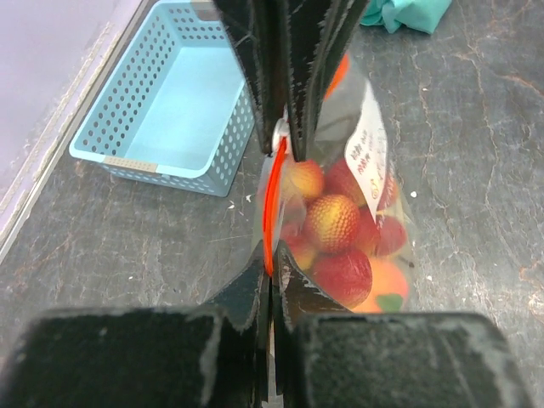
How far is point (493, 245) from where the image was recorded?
0.346 meters

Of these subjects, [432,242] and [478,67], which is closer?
[432,242]

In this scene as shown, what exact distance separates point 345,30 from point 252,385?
0.114 metres

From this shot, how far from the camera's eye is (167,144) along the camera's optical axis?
50.3 cm

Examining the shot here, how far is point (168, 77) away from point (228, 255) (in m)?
0.342

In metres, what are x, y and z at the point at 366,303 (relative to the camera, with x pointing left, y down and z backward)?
(-0.065, 0.072, -0.241)

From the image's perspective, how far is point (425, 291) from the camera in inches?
13.52

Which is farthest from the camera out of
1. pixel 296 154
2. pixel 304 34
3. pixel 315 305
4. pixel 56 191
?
pixel 56 191

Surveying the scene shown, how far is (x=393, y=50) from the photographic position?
0.483 m

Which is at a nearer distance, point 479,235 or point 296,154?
point 296,154

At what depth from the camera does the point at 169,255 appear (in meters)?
0.427

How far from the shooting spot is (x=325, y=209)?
0.209 metres

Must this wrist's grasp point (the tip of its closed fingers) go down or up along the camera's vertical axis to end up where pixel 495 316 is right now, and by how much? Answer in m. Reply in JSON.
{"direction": "down", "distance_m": 0.091}

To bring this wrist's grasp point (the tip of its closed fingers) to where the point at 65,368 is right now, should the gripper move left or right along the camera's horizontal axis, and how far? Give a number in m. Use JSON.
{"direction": "left", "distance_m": 0.017}

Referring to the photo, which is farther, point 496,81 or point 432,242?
point 496,81

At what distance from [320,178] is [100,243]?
0.376 metres

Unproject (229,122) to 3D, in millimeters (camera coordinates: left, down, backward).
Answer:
(57, -96, -397)

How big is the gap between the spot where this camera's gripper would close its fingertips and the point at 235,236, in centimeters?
27.4

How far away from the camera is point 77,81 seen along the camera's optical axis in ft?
1.996

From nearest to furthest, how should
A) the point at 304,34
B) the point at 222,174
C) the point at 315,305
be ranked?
the point at 315,305, the point at 304,34, the point at 222,174

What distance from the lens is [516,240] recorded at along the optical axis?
34.3 cm

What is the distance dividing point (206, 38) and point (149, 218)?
0.323m

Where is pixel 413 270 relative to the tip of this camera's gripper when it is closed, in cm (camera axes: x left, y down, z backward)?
(-14.7, 5.2, -20.1)

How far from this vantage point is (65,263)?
45.9 cm

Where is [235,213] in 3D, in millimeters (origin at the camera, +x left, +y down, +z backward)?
(54, 13, -431)

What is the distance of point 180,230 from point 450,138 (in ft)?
1.185

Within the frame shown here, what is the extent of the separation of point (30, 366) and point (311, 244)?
18.4 cm
